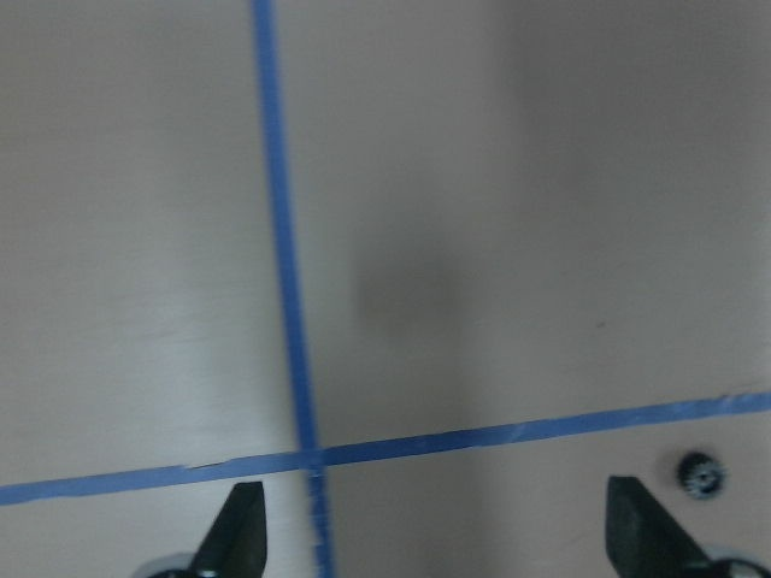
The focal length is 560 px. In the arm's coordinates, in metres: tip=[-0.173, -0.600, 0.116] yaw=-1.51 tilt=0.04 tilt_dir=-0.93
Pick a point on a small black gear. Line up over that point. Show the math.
Small black gear: pixel (702, 475)
Going straight down, the gripper lands at: (407, 383)
Offset right in the image: about 0.152 m
Offset up in the image: about -0.053 m
Image right, in the arm's axes = (cos(yaw), sin(yaw)) = (cos(-1.51), sin(-1.51)) = (0.061, -0.998)
Image up, in the arm's axes = (-sin(yaw), cos(yaw)) = (0.998, 0.061)
Move = offset right * image right + offset up * image up = 0.152 * (0.061, -0.998) + (-0.053) * (0.998, 0.061) = (-0.044, -0.155) m
New position = tip + move = (-0.173, -0.600) + (-0.044, -0.155) = (-0.217, -0.755) m
Distance to move = sqrt((-0.044)^2 + (-0.155)^2) = 0.161 m
Already lined up (within 0.02 m)? 0.161 >= 0.02, so no
